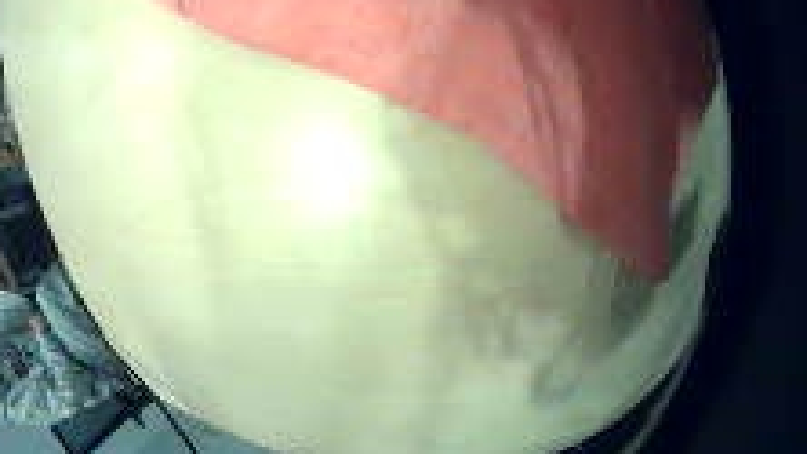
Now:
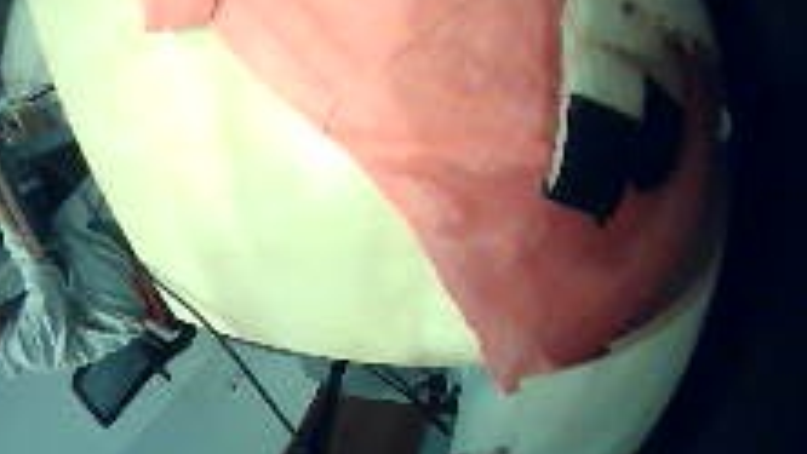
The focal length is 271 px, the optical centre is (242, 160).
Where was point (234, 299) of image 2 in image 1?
[184, 384]
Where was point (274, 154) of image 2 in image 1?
[208, 252]
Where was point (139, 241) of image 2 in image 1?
[92, 302]
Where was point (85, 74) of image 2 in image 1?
[35, 119]
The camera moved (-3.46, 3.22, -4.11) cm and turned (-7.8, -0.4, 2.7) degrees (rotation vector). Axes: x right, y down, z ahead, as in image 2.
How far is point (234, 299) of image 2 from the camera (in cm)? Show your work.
Same point in image 1: (184, 384)
Lens distortion: too large to triangulate
Estimated depth ≈ 27.2 cm
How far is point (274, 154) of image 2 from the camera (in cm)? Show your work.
Same point in image 1: (208, 252)
Lens distortion: small
Corrected for the turn = (208, 252) rotated by (7.8, 0.4, -2.7) degrees = (214, 214)
Shift in x = 214 − 274 = -60 px
Pixels from centre = 214 − 242 = -28 px
Depth = (focal length × move right − pixels from centre × move ahead) / shift = (271 × (-3.46) − (-28) × (-4.11)) / (-60) = (-937.66 − 115.08) / (-60) = -1052.74 / (-60) = 17.5 cm
